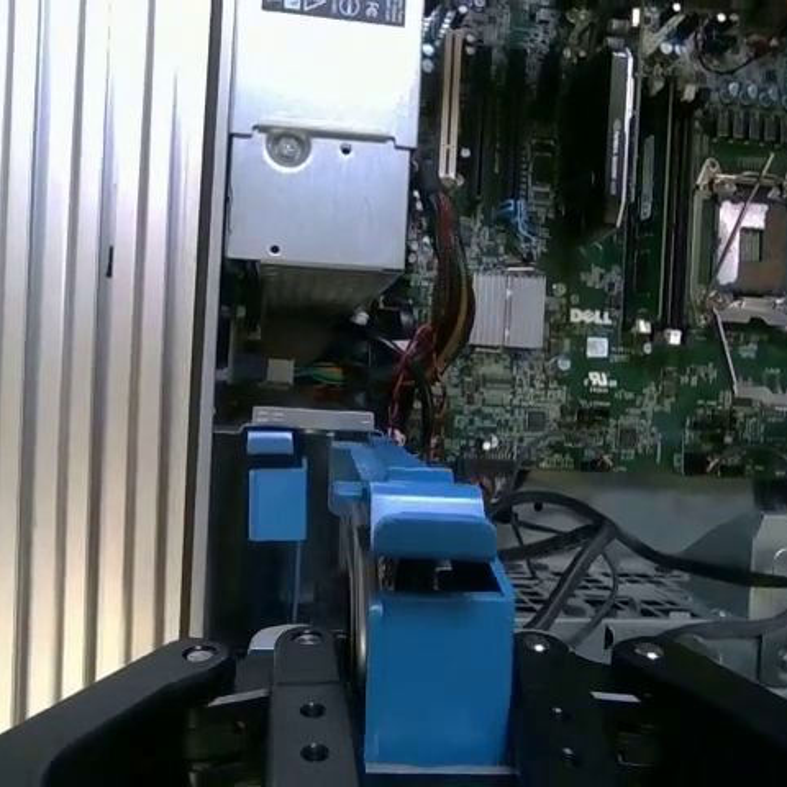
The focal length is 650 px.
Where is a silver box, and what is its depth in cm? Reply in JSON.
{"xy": [327, 89], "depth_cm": 22.5}
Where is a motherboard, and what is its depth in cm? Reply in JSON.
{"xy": [664, 302], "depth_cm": 38.4}
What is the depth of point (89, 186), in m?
0.380
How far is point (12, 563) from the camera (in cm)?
37.6
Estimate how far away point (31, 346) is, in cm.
37.7
